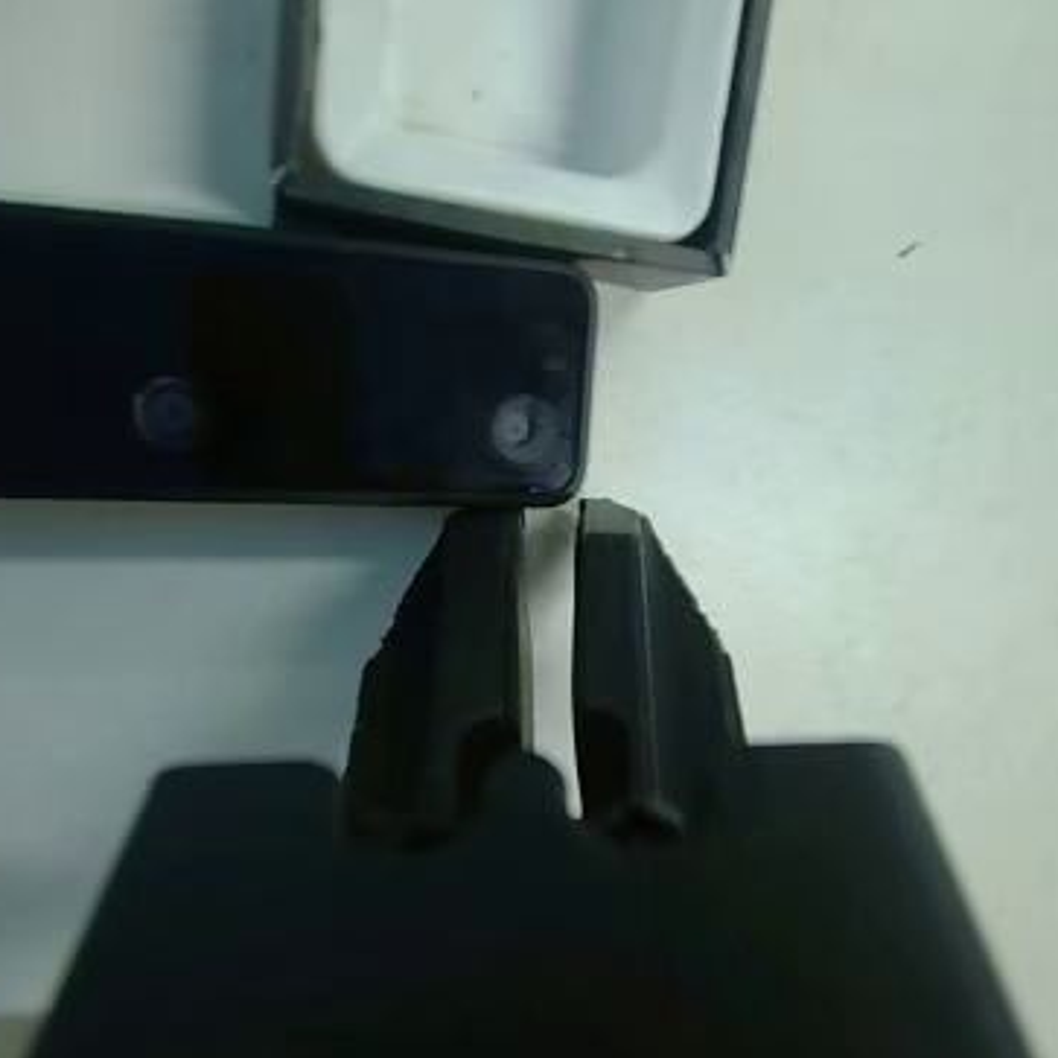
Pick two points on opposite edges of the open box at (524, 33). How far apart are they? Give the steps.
Physical size: about 4.4 cm
Edges: (286, 17), (763, 49)
Apparent size = sqrt((763 - 286)^2 + (49 - 17)^2) = 478 px
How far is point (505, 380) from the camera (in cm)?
9.1
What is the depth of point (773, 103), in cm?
10.7
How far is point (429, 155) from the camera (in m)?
0.078
